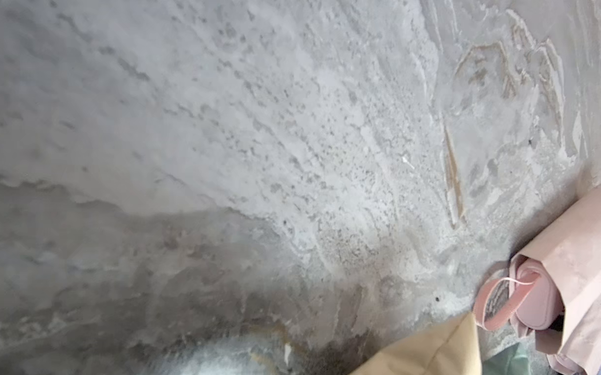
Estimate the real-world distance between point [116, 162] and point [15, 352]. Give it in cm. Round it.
4
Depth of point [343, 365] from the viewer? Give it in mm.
133
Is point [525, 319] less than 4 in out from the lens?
no
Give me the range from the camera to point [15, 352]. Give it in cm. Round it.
8
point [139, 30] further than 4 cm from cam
yes
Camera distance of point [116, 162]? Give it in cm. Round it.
9
